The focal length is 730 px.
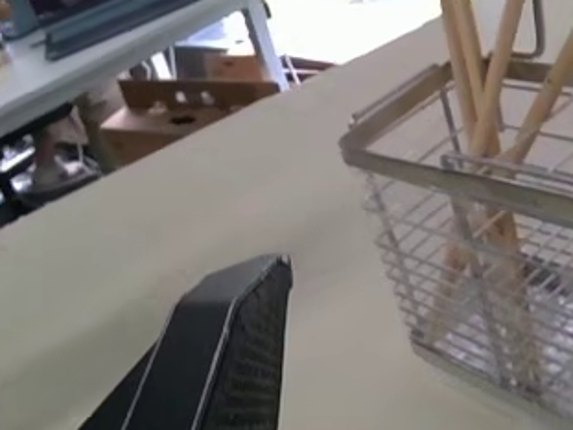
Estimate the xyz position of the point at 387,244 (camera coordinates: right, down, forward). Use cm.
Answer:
(4.8, 1.4, 34.0)

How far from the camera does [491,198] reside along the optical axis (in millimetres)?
248

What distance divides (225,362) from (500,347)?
0.276 m

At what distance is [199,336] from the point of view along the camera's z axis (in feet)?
0.240

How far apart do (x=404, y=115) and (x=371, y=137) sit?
0.83 inches

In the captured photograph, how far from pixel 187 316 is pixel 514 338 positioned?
27.1 cm

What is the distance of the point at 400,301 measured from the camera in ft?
1.174

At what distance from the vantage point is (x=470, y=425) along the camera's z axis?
1.074 feet

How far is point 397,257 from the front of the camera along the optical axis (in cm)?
34.6

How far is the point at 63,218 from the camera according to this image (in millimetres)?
700

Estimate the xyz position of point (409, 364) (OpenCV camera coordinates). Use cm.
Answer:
(6.5, 7.8, 37.5)

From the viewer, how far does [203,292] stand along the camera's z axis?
82 millimetres

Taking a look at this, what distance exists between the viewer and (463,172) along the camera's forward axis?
0.845 ft

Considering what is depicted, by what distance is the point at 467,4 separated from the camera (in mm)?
337

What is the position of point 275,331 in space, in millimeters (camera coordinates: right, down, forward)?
(-1, 15, 91)
